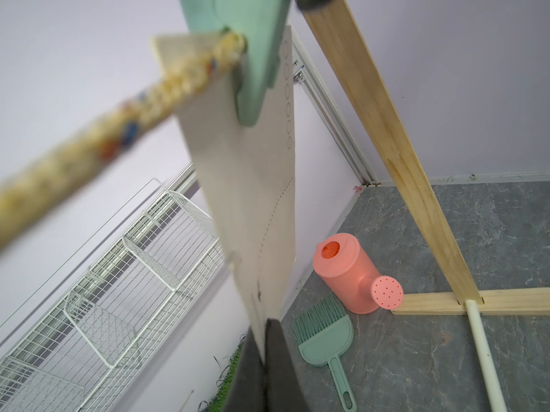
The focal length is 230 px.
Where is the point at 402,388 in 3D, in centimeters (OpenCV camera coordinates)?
(18.3, 24.8, 35.1)

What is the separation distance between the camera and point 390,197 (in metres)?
0.626

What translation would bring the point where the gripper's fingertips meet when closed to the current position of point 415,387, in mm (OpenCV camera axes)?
(203, 191, 248)

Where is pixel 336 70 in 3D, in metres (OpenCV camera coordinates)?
(0.047, -0.098, 0.182)

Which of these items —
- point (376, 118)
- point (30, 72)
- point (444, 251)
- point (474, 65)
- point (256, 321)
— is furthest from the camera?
point (474, 65)

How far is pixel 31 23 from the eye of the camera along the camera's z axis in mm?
330

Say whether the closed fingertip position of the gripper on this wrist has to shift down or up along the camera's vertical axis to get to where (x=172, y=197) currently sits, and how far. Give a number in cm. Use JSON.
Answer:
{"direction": "up", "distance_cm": 6.5}

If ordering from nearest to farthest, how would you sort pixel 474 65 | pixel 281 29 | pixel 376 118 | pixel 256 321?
pixel 281 29
pixel 256 321
pixel 376 118
pixel 474 65

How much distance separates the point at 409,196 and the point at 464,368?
250 mm

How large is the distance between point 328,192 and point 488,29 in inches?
15.99

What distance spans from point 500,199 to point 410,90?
0.823 feet

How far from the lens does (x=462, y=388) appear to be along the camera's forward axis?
12.47 inches

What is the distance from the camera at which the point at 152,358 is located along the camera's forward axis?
449mm

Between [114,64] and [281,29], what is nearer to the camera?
[281,29]

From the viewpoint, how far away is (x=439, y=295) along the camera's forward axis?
39.2 centimetres

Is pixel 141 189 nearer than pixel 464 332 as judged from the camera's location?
No

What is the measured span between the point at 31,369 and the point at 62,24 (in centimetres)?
52.0

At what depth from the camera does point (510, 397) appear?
0.290 m

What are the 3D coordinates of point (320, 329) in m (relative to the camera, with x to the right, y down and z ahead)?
(0.091, 0.235, 0.484)

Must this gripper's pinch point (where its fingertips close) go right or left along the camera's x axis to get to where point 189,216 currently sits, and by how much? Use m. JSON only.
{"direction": "left", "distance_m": 0.171}

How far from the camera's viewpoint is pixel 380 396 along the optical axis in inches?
14.17

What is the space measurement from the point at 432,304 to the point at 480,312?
0.057 m

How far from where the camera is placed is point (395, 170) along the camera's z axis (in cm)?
23.2

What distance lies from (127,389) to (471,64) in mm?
811

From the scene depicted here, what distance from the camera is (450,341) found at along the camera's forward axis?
35.6 centimetres

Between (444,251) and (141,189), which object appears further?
(141,189)

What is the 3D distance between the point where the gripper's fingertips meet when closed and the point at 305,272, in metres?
0.554
